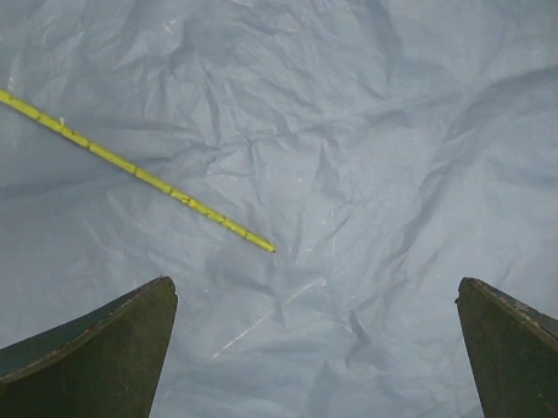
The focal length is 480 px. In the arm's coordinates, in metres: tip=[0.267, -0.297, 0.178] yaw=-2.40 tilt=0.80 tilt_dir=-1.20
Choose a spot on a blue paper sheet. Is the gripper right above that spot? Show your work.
Blue paper sheet: pixel (370, 98)
Where the gripper would land: (229, 223)
Gap right in the image: about 0.095 m
Gap up in the image: about 0.080 m
Image right, in the arm's axes = (cos(yaw), sin(yaw)) = (cos(-2.40), sin(-2.40)) = (-0.737, -0.675)
Image up, in the arm's axes = (-sin(yaw), cos(yaw)) = (0.675, -0.737)
Move = gap right * image right + gap up * image up = 0.095 * (-0.737, -0.675) + 0.080 * (0.675, -0.737) = (-0.016, -0.123) m
Target = tip + move = (0.267, -0.297) + (-0.016, -0.123) = (0.251, -0.420) m
Distance to move = sqrt((-0.016)^2 + (-0.123)^2) = 0.124 m
Lined up (within 0.02 m)? 0.124 >= 0.02, so no
